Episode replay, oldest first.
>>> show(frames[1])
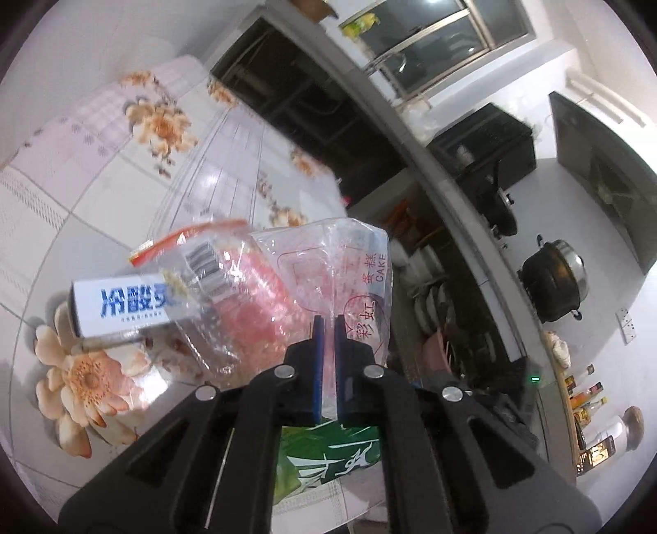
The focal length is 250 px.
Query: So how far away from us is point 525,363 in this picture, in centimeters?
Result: The range from the camera to point 525,363 is 20.9 cm.
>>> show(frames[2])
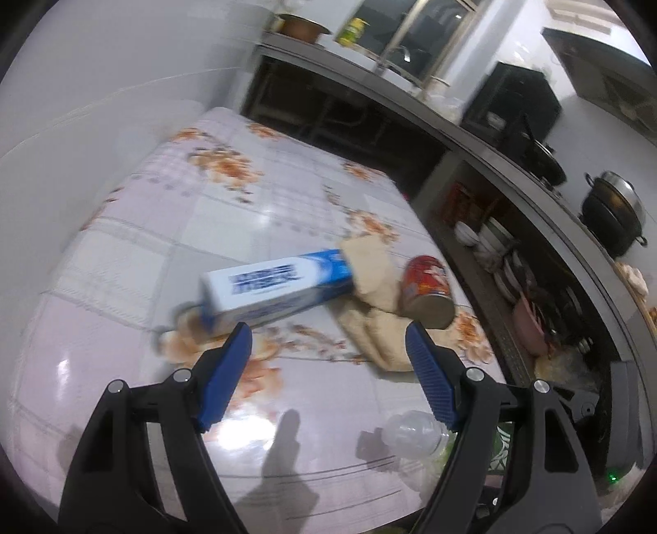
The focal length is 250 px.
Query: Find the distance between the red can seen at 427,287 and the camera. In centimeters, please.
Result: From where the picture was taken, the red can seen at 427,287 is about 26.2 cm away.
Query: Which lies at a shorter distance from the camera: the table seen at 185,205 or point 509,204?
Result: Comparing how far the table seen at 185,205 and point 509,204 are from the camera, the nearer is the table seen at 185,205.
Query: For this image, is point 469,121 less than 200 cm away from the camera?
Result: yes
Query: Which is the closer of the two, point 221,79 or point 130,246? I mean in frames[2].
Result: Checking point 221,79 against point 130,246, the one with less depth is point 130,246.
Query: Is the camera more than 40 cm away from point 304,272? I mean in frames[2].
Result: no
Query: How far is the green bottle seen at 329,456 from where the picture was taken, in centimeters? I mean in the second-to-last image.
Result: The z-distance from the camera to the green bottle seen at 329,456 is 14.1 cm.
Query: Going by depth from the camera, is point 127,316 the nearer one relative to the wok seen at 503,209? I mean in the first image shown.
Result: yes
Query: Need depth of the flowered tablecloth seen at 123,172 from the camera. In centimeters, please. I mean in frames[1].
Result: The distance from the camera to the flowered tablecloth seen at 123,172 is 18.1 cm.
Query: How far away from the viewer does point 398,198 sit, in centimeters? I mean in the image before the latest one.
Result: The image puts point 398,198 at a depth of 111.3 cm.
